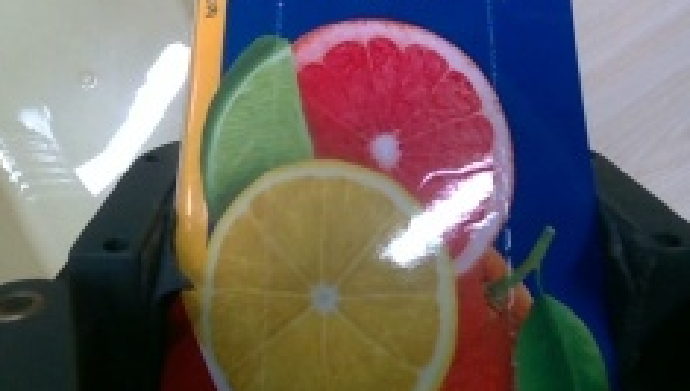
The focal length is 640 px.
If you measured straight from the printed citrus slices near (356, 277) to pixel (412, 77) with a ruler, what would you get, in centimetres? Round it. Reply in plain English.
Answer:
The real-world distance between the printed citrus slices near (356, 277) and pixel (412, 77) is approximately 3cm.
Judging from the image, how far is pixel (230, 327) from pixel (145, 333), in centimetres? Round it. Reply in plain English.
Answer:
The vector from pixel (230, 327) to pixel (145, 333) has a length of 1cm.
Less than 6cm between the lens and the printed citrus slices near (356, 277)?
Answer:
No
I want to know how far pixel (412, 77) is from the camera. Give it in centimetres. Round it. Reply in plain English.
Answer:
Pixel (412, 77) appears at a camera distance of 9cm.
